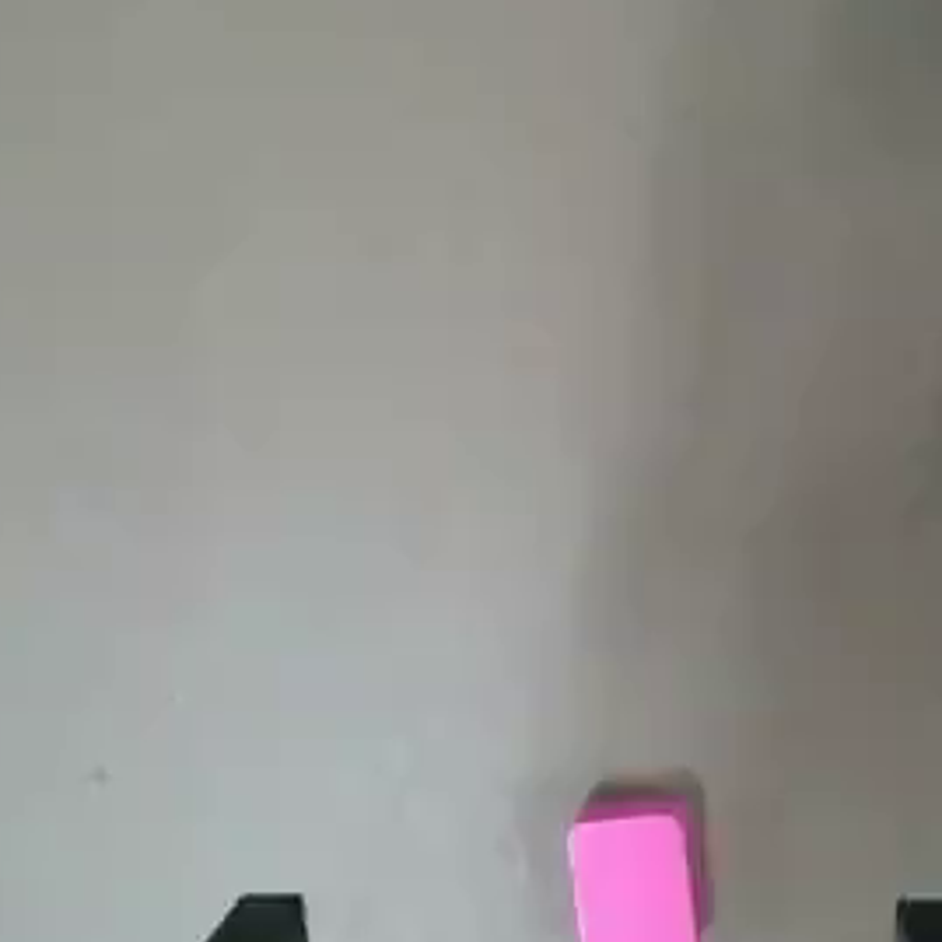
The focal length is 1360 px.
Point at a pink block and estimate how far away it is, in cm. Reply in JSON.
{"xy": [639, 905], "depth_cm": 27.0}
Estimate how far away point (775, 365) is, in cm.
27.1
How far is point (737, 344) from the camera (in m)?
0.271
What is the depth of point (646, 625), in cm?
27.7
